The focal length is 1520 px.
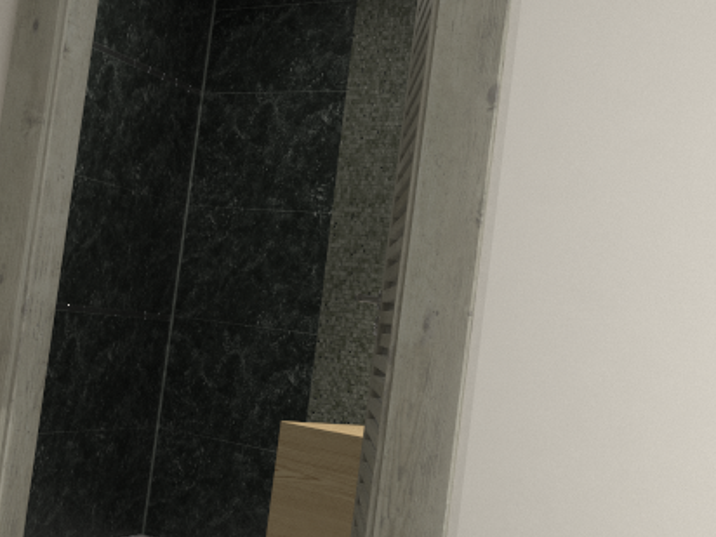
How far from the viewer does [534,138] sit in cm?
355

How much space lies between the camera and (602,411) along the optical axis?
11.3ft

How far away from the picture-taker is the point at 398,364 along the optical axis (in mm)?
3635

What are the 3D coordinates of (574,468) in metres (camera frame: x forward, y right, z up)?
(3.47, 0.50, -0.46)

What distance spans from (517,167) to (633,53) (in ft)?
1.25

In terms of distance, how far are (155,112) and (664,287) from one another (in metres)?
4.15

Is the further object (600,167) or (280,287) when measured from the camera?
(280,287)

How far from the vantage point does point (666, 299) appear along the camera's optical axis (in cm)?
343

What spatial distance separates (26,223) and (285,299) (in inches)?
114

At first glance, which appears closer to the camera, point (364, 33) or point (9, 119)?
point (9, 119)

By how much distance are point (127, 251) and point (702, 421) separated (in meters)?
4.13

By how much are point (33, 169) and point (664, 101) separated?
5.78 ft

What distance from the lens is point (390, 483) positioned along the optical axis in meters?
3.62

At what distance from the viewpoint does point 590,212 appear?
3.50m

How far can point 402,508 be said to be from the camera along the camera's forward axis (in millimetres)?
3595

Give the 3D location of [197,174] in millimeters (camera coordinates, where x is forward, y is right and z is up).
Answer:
(7578, -789, 467)

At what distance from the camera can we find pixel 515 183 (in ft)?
11.7

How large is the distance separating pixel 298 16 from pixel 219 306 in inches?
56.4

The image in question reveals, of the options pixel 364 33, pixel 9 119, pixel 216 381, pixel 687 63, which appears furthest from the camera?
pixel 216 381

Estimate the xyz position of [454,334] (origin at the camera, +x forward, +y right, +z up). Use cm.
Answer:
(357, 23, -15)

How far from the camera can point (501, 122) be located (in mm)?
3582

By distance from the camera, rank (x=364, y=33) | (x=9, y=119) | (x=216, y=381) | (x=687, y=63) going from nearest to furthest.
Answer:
1. (x=687, y=63)
2. (x=9, y=119)
3. (x=364, y=33)
4. (x=216, y=381)

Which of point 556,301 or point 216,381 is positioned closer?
point 556,301
